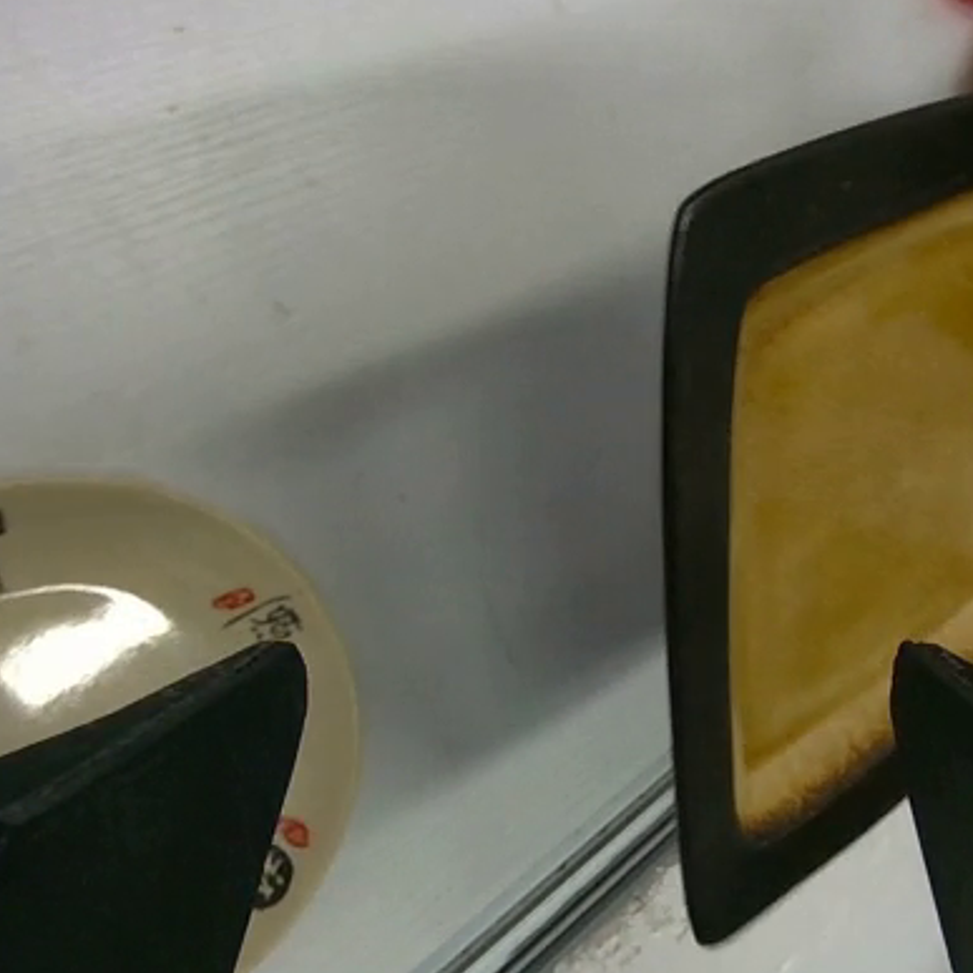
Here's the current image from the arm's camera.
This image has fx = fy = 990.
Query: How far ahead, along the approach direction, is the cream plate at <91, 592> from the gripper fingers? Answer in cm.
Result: 6.7 centimetres.
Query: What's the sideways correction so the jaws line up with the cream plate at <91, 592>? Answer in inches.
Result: Maybe 5.1 inches left.
